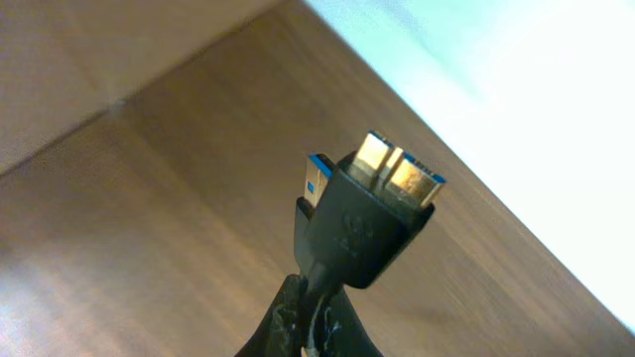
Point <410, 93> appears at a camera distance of 0.653 m.
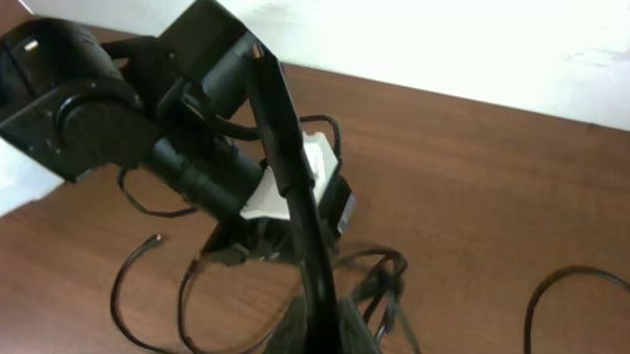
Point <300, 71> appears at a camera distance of 0.743 m.
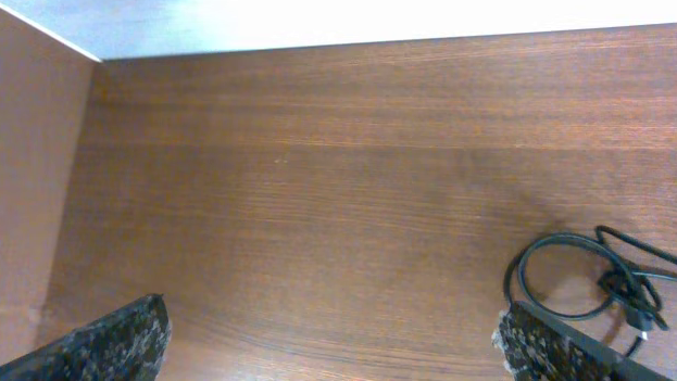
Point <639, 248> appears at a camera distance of 0.362 m.
